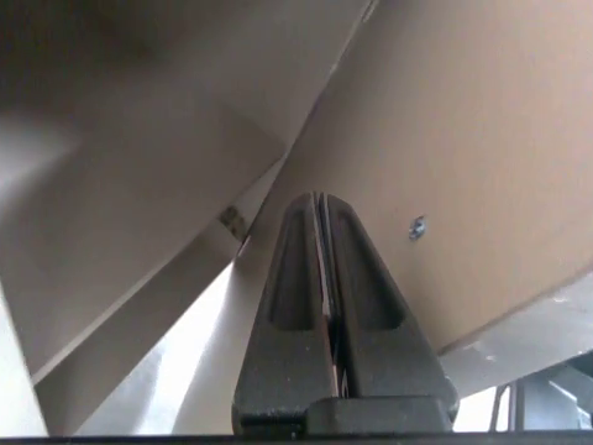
(1) how far apart the spot at x=50, y=104 and the spot at x=80, y=242
Give it in metres. Number only.
Solution: 0.160
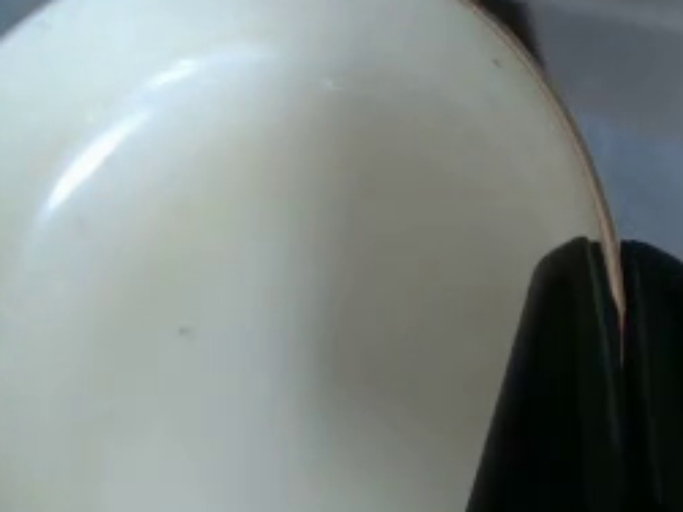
(2) how far apart the spot at x=583, y=306 and the spot at x=213, y=281
Give it in metres. Number only.
Solution: 0.089
